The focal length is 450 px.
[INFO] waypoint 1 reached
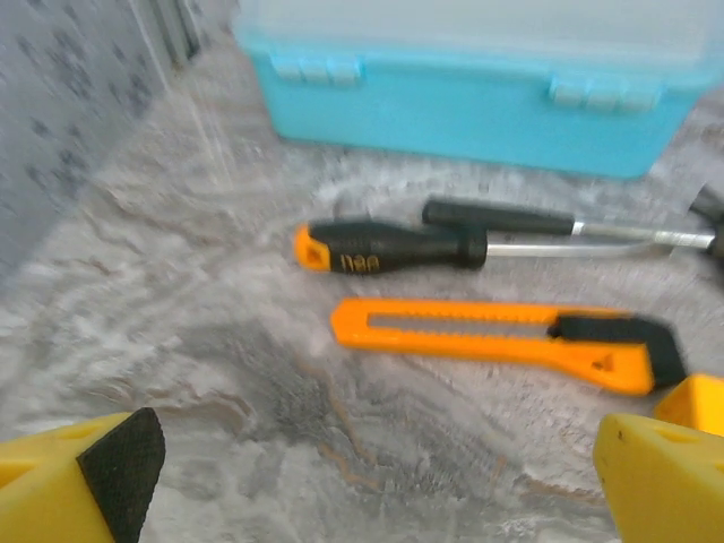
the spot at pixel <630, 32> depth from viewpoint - 20.6 centimeters
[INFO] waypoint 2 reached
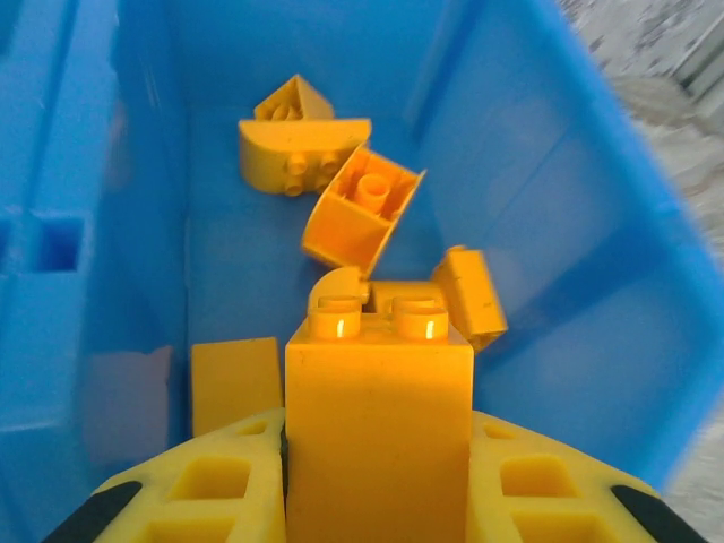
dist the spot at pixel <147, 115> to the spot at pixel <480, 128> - 13.4 centimeters
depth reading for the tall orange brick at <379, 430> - 7.1 centimeters
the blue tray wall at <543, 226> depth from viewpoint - 15.9 centimeters
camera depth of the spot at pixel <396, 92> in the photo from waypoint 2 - 25.6 centimeters
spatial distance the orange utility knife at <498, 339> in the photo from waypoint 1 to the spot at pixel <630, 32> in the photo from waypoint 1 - 15.8 centimeters
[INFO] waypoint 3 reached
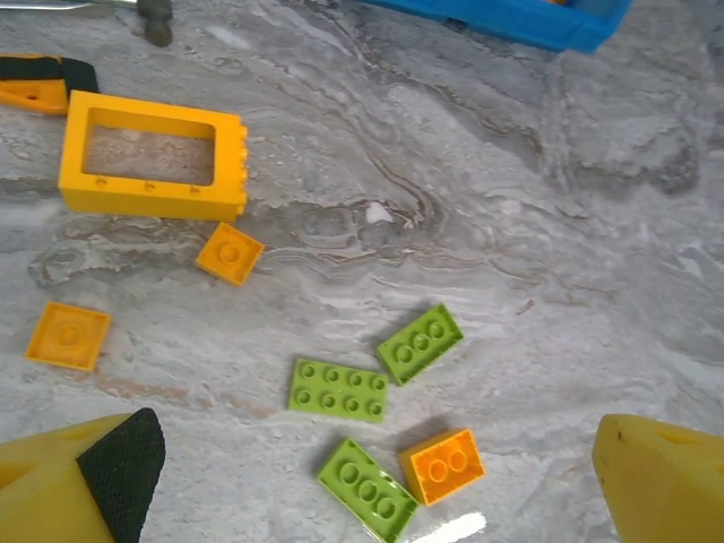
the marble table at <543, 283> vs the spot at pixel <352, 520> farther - The marble table at <543, 283>
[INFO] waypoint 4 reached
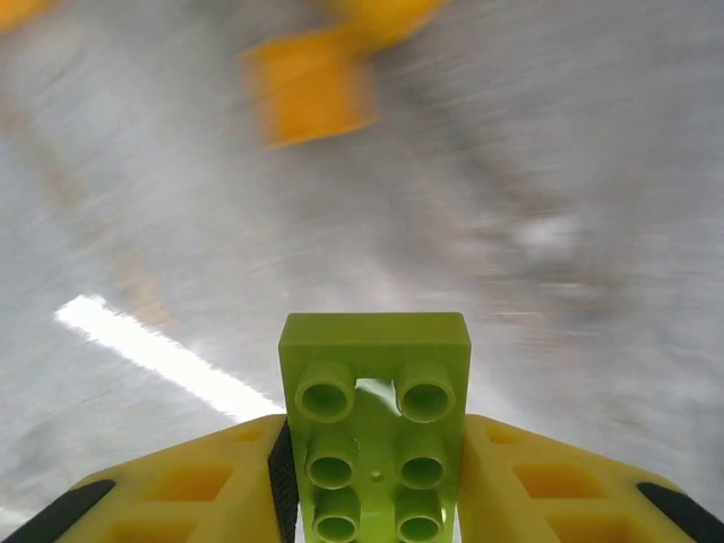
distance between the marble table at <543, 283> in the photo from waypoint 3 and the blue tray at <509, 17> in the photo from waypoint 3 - 25.4 centimeters
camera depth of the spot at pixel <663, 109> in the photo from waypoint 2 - 35.6 centimeters
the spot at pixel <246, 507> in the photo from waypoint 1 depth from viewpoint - 17.1 centimeters
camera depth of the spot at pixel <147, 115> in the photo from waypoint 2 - 13.4 centimeters
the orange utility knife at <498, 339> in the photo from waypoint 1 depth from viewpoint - 19.6 centimeters
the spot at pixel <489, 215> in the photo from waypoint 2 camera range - 19.3 centimeters
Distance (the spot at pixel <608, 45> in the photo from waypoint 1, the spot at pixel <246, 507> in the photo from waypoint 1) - 26.0 centimeters
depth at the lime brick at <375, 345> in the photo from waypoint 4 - 7.7 centimeters
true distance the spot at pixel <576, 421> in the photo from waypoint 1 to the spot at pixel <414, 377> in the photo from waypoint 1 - 7.0 centimeters
